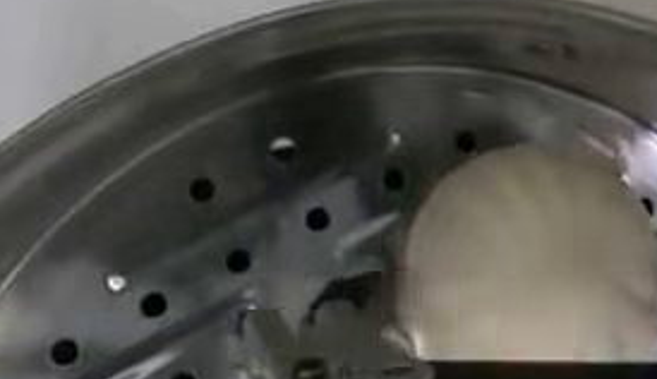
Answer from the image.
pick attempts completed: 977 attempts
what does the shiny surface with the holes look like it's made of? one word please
metal
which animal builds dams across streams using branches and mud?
the beaver
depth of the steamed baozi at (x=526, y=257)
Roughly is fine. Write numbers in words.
two hundred twenty-seven millimetres
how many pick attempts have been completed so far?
977 pick attempts have been completed.
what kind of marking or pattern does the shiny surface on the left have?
it's dotted with small round holes.
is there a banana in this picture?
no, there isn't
